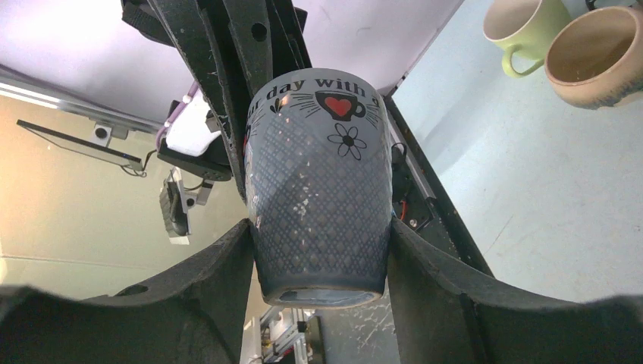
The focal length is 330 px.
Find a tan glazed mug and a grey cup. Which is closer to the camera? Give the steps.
Tan glazed mug: at (594, 56), depth: about 39.7 cm
Grey cup: at (318, 144), depth: about 12.3 cm
Comparison: 12.3 < 39.7
Closer: grey cup
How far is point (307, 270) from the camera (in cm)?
11.0
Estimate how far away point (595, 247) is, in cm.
37.0
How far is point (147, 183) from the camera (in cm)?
90.6
